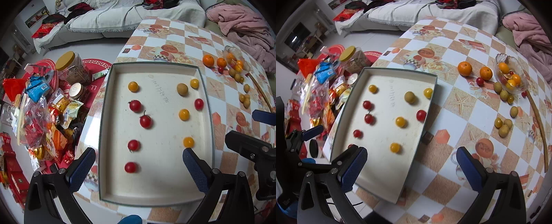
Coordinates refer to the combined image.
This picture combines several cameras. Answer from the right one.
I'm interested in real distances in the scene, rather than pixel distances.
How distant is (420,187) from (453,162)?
0.292 feet

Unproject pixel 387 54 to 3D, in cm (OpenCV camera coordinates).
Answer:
(-7.8, -21.3, 30.4)

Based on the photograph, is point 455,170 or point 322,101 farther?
point 322,101

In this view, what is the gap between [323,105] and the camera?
1.410 ft

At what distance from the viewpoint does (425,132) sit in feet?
0.72

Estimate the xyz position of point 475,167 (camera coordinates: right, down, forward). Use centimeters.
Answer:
(5.3, 4.1, 6.9)

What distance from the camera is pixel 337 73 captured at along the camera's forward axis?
1.716ft

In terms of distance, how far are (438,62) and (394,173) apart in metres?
0.30

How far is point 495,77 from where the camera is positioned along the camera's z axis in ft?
0.70

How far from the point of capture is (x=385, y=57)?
0.989 ft

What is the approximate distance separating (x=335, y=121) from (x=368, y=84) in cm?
16.4

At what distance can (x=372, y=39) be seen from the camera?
4.081 ft

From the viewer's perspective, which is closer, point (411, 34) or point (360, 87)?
point (360, 87)

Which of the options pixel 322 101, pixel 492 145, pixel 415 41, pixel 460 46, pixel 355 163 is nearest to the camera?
pixel 355 163

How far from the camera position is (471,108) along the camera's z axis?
212 millimetres

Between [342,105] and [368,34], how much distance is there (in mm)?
1714

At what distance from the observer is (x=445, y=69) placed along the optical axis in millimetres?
249
